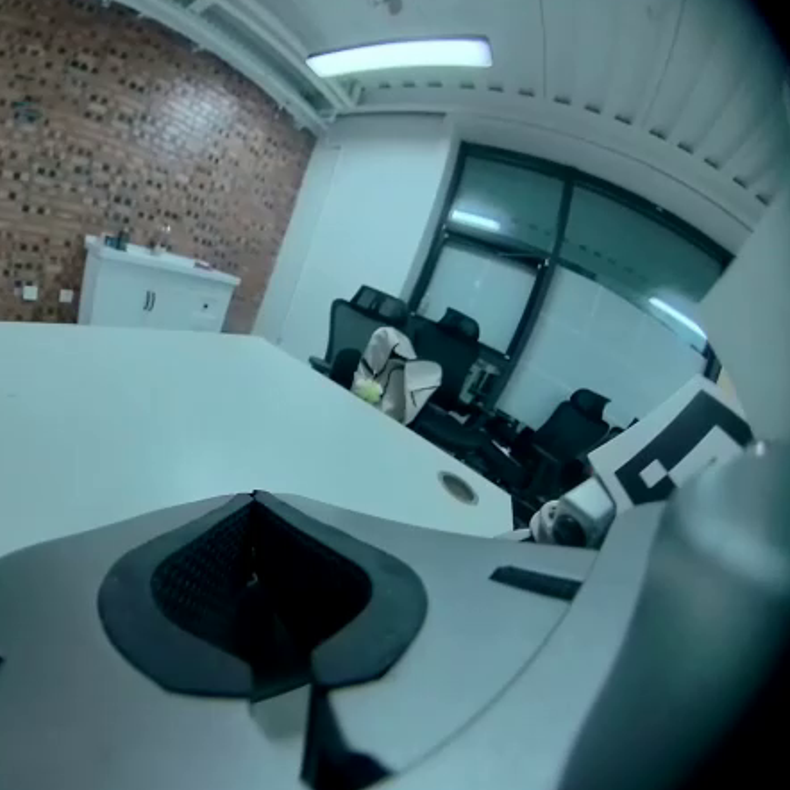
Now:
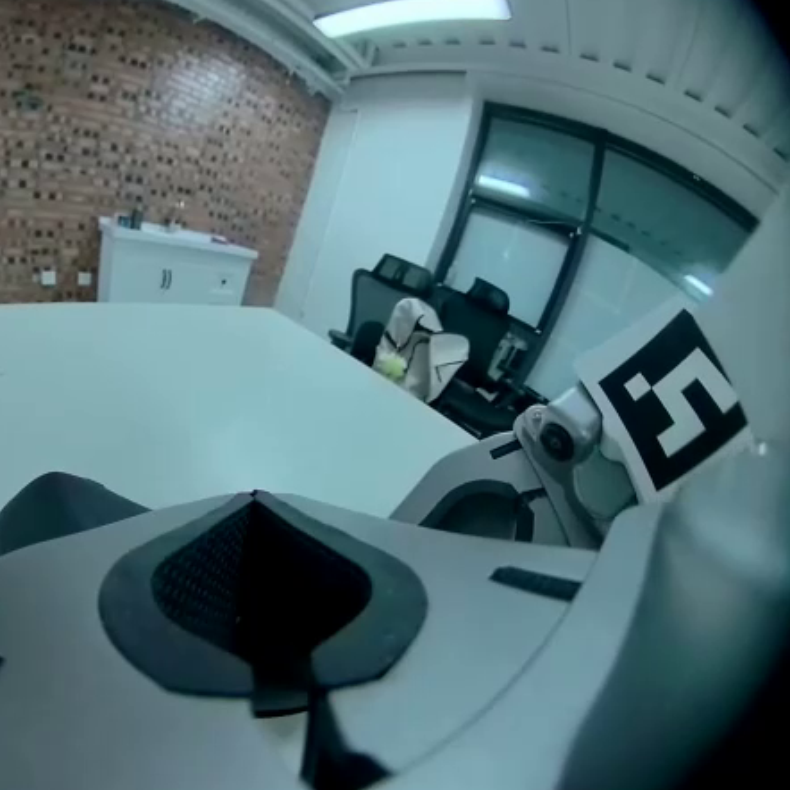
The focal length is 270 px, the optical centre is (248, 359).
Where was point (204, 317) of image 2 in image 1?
[198, 343]
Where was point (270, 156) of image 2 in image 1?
[255, 187]
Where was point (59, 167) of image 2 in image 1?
[50, 182]
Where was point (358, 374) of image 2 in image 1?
[341, 399]
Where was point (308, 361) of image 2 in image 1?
[292, 387]
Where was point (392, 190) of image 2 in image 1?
[369, 223]
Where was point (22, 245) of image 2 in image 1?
[6, 258]
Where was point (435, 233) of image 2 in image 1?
[409, 265]
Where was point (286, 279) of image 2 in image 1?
[265, 306]
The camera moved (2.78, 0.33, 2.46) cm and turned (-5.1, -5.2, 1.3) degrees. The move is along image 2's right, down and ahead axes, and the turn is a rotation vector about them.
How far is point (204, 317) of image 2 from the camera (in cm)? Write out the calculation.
Match in image 1: (198, 343)
Lens distortion: small
With the camera's turn undone = (198, 343) rotated by (5.1, 5.2, -1.3) degrees = (222, 320)
Disparity in x = 222 - 204 = 18 px
Pixels from centre = 222 - 248 = -26 px
Depth = (focal length · move right - pixels from centre · move ahead) / disparity = (270 · 2.78 - (-26) · 2.46) / 18 = (750.6 - (-63.96)) / 18 = 814.56 / 18 = 45.3 cm
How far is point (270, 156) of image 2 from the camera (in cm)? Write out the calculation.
Match in image 1: (255, 187)
Lens distortion: too large to triangulate
Estimated depth ≈ 199.9 cm
